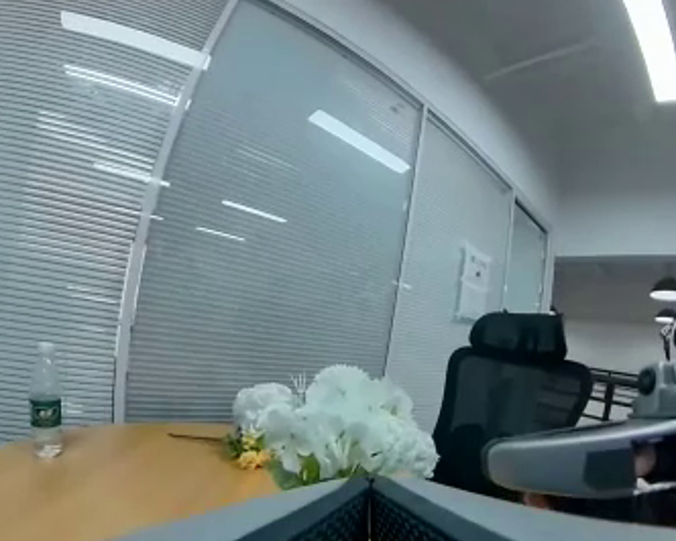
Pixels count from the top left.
Which one is more in the foreground, the surface at 322,279 or the surface at 542,348?
Answer: the surface at 542,348
What's the z-distance of the surface at 573,247 from the camera in metres?
Answer: approximately 2.72 metres
distance from camera to the surface at 298,271 in metres?
Answer: approximately 1.19 metres
